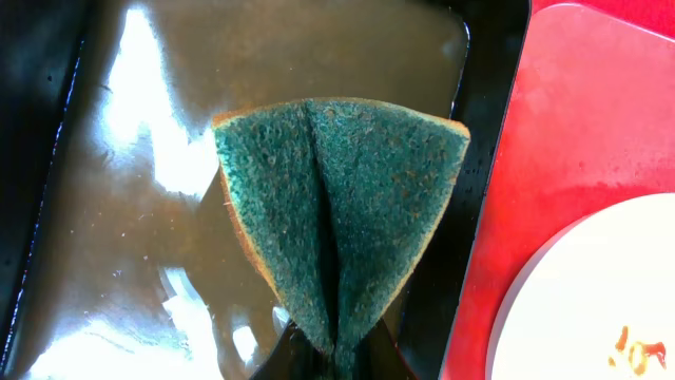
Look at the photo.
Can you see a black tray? Yes.
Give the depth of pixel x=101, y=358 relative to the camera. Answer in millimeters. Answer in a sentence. Pixel x=101, y=358 sits about 155 mm away.
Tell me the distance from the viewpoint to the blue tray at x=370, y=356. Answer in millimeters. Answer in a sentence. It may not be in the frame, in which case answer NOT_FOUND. NOT_FOUND
